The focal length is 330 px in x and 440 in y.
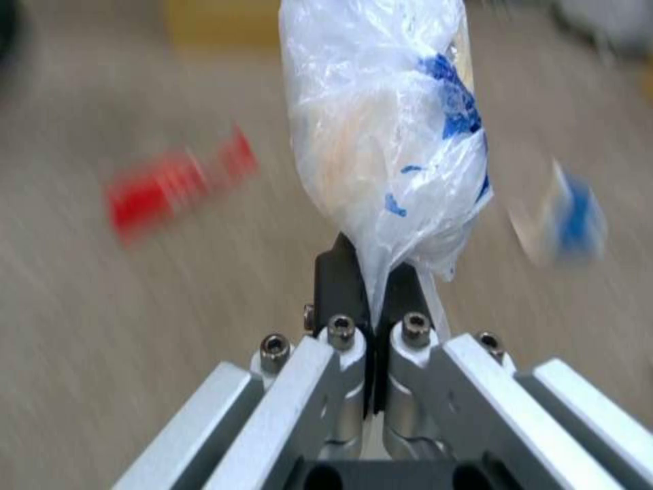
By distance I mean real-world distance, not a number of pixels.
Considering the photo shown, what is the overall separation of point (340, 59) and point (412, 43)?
0.093 ft

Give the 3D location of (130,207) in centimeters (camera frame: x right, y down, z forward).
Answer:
(-27.0, -3.9, 44.7)

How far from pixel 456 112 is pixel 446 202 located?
27 millimetres

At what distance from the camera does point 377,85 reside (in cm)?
12.3

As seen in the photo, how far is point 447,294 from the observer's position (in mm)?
432

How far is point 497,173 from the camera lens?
0.62 meters

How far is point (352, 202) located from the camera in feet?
0.40

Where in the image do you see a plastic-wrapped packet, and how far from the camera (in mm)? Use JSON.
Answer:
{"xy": [388, 137], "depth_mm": 118}

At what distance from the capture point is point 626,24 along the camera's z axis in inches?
42.13

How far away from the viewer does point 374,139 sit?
119 mm

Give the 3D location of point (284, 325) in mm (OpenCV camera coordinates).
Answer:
(-51, 71, 386)

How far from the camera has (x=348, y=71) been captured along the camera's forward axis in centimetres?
12.7

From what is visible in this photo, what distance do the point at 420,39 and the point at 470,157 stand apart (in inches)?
1.59

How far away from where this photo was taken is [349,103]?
4.91 inches

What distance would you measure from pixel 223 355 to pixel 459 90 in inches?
12.44
